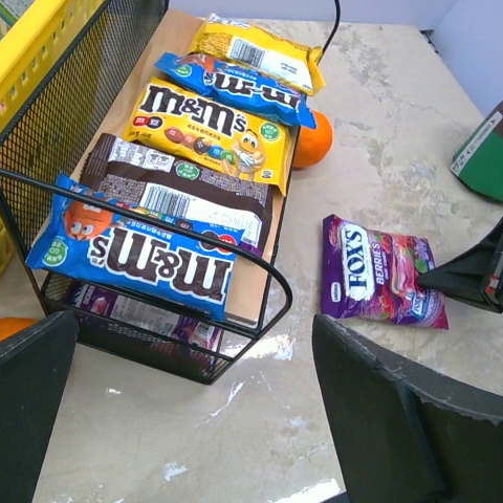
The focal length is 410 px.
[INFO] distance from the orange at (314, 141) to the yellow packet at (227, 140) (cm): 23.8
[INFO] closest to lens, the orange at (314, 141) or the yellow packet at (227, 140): yellow packet
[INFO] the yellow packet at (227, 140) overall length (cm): 12.0
